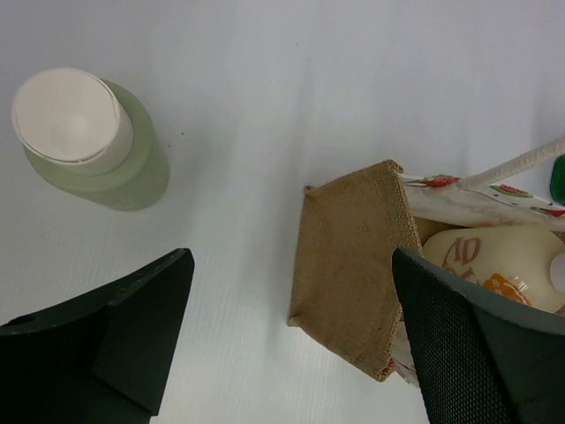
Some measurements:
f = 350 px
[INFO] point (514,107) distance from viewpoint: 434 mm.
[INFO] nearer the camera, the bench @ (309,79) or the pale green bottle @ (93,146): The pale green bottle.
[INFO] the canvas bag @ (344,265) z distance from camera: 283 mm.
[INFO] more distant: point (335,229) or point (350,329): Point (335,229).
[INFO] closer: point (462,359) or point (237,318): Point (462,359).
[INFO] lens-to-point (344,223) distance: 285 mm.
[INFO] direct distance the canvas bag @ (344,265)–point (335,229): 35 mm.
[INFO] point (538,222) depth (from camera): 273 mm.
